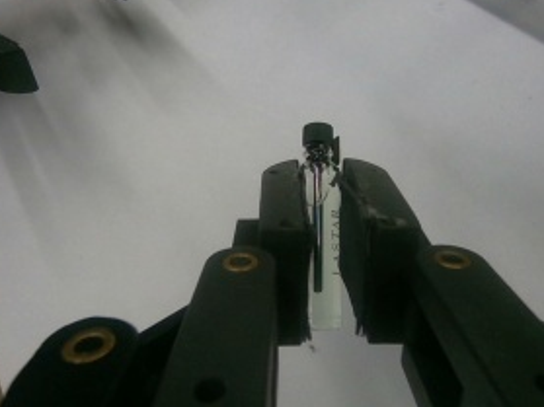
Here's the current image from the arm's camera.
estimated depth of the point at (427, 185) = 5 inches
nearer item, the point at (180, 300) vs the point at (139, 147) = The point at (180, 300)
camera range to the point at (346, 246) = 4 inches
nearer to lens (the point at (28, 78) / the point at (10, 378)) = The point at (28, 78)
distance from camera to the point at (314, 51) = 7 inches
the point at (28, 78) ↔ the point at (139, 147) distance = 2 inches
Euclidean distance the point at (10, 378) to the point at (180, 300) = 4 inches
